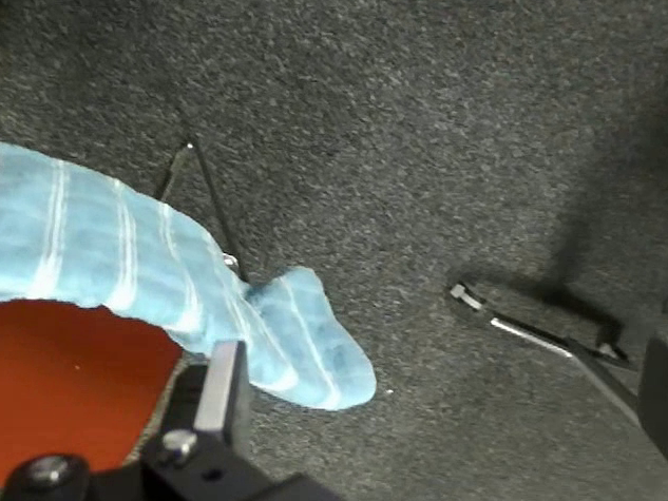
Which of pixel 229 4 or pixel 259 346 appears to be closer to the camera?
pixel 259 346

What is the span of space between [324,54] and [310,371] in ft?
2.613

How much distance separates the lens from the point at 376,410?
179.6 cm

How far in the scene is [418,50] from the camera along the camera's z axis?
4.496ft

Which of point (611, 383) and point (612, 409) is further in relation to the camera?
point (612, 409)

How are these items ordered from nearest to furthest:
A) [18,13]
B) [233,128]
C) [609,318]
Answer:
[18,13], [233,128], [609,318]

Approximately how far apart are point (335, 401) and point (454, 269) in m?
1.034

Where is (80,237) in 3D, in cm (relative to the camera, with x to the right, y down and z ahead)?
(-20.2, -1.0, 56.6)

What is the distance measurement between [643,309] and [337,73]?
1141 millimetres

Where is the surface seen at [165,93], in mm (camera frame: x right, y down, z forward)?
(-291, -269, 1236)

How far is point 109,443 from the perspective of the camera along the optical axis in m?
0.986

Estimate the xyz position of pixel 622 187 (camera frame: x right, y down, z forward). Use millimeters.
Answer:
(666, -146, 1721)

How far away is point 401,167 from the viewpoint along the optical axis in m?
1.481

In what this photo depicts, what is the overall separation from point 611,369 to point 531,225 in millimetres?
605

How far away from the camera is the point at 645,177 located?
1733 mm

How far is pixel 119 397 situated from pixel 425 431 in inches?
44.00

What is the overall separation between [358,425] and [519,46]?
3.135 feet

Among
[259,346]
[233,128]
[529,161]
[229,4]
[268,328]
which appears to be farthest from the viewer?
[529,161]

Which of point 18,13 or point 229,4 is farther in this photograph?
point 229,4

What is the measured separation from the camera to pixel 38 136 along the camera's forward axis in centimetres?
119.6

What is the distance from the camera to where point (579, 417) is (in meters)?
2.104

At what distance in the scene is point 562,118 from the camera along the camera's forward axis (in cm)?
156.5

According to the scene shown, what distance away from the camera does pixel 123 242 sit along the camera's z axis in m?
0.592
